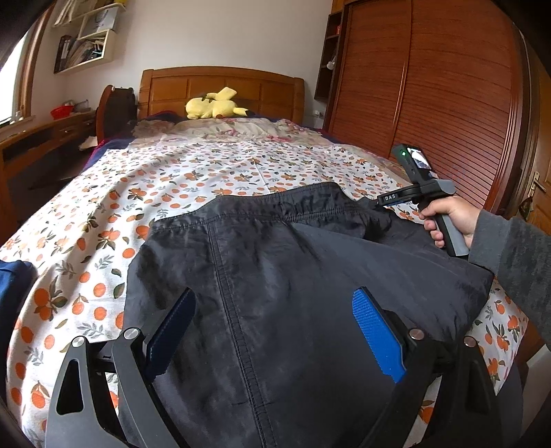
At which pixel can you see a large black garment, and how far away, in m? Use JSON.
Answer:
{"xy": [276, 276], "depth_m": 0.223}

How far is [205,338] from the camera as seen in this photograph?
0.508 ft

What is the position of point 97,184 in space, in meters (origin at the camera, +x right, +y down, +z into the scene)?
(-0.522, -0.141, 0.452)

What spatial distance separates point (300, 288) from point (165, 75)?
192.4 centimetres

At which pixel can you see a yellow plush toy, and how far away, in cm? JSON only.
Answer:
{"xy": [214, 105], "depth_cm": 134.7}

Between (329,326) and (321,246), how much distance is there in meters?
0.122

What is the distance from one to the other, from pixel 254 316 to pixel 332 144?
134.4 centimetres

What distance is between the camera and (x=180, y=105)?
1.371 m

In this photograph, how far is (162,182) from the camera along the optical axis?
471mm

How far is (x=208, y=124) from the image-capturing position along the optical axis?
1271mm

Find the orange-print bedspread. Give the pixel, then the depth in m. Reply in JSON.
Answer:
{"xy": [172, 179], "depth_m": 0.476}

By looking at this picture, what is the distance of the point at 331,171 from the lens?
0.733 meters

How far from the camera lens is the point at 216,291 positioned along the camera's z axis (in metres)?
0.196

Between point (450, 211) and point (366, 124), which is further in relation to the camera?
point (366, 124)

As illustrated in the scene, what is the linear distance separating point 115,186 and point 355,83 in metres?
1.617

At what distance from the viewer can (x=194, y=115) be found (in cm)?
131.6

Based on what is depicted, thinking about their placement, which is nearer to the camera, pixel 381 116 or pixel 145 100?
pixel 381 116

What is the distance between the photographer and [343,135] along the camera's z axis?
4.758 feet

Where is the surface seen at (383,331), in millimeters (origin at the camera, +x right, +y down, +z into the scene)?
(48, 44, 77)

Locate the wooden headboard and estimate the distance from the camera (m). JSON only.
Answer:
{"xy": [220, 86], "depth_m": 1.428}

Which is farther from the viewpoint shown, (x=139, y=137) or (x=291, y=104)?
(x=291, y=104)

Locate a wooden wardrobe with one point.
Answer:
[430,86]

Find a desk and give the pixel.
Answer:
[41,138]
